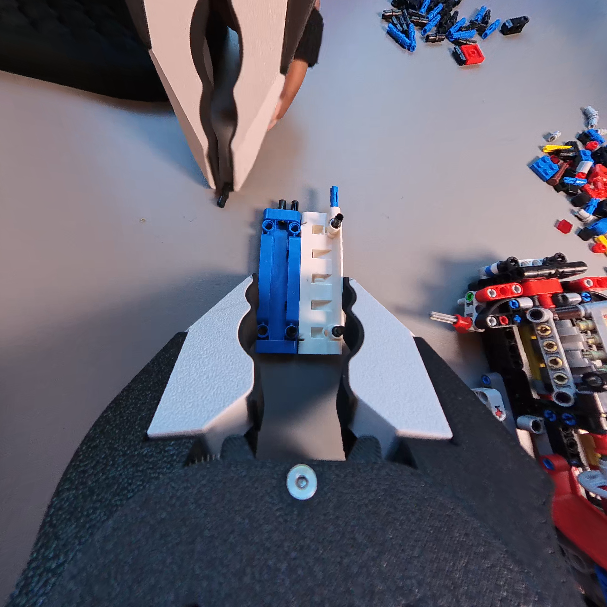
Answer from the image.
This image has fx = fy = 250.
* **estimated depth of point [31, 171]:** 0.154 m
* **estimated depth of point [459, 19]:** 0.225 m
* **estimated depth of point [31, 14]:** 0.154 m
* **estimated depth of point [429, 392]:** 0.072 m
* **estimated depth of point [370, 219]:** 0.174 m
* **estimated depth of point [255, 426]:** 0.133 m
